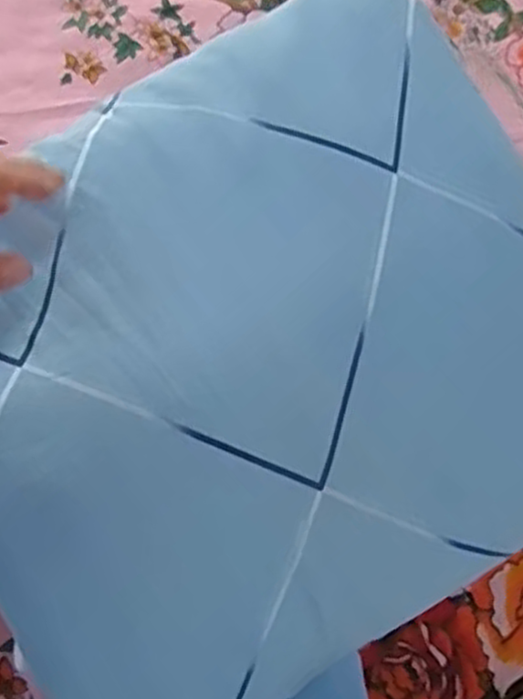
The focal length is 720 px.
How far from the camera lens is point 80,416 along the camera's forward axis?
0.433 meters

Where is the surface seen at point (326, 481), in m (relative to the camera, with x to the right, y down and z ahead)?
(0.042, 0.089, 0.477)

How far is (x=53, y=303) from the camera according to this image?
18.31 inches

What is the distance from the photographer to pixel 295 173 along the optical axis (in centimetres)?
49.0

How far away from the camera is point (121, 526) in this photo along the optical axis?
438mm

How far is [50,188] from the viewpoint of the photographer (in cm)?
37.5

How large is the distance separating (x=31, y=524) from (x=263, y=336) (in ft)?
0.607

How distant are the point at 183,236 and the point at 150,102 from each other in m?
0.115

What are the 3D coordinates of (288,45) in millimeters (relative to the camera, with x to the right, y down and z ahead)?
(18, -221, 557)

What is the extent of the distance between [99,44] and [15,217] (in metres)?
0.546

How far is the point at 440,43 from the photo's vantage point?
0.576 metres

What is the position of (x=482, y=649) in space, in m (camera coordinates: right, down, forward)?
(0.228, 0.313, 0.738)

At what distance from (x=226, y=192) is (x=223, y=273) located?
0.055 meters

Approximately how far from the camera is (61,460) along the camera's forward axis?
43.0 cm

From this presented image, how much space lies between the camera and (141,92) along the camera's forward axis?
1.772ft

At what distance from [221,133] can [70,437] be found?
0.225m

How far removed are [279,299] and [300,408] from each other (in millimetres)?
72

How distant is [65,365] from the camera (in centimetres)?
44.7
